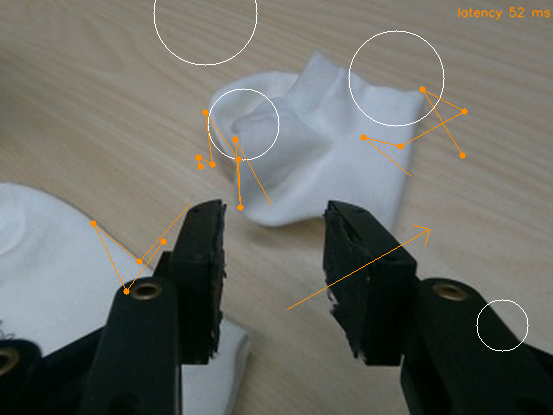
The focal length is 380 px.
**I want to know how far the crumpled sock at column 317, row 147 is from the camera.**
0.172 m.

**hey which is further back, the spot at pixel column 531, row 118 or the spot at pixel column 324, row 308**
The spot at pixel column 531, row 118.

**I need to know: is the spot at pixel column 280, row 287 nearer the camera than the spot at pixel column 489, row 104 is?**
Yes.

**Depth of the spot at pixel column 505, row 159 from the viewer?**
0.189 m.

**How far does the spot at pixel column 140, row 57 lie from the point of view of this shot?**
0.228 m.

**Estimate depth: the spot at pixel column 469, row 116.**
0.202 m.

